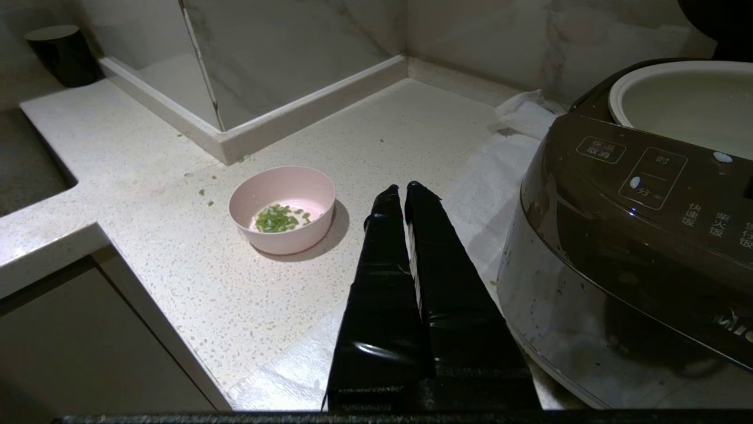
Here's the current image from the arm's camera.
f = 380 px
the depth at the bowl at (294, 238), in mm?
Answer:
Around 392 millimeters.
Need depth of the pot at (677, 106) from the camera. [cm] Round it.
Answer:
It's 37 centimeters away.
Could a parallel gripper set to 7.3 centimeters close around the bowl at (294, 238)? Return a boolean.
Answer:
False
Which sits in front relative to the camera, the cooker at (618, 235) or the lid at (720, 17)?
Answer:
The cooker, it seems.
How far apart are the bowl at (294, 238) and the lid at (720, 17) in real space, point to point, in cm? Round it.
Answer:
Estimated: 46 centimeters.
